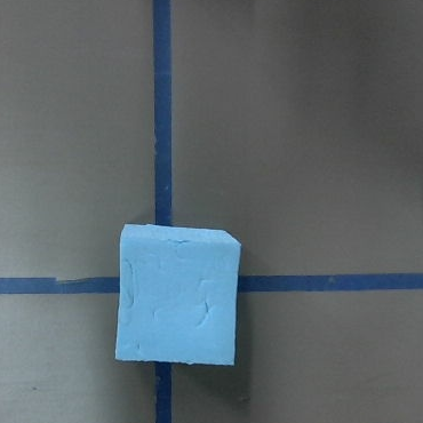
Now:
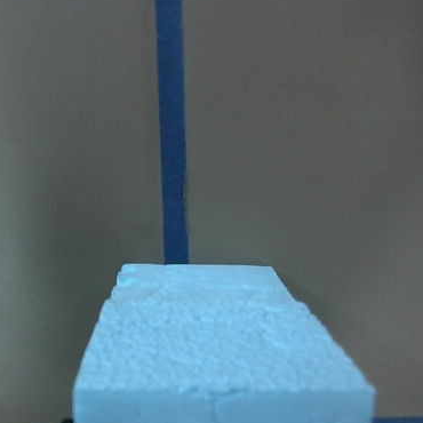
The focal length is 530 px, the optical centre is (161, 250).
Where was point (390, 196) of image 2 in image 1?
out of view
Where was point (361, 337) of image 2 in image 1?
out of view
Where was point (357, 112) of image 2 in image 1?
out of view
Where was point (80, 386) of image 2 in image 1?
moved
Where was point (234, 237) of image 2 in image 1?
out of view
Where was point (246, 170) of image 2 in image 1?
out of view
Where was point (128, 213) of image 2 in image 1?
out of view
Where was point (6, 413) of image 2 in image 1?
out of view
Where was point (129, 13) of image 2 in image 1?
out of view
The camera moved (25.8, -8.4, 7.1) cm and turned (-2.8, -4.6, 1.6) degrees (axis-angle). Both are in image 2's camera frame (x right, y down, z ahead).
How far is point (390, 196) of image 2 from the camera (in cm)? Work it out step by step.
In image 1: out of view, so can't triangulate
Depth by eye ≈ 20.9 cm
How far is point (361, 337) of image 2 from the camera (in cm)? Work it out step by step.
In image 1: out of view, so can't triangulate
Depth by eye ≈ 22.1 cm
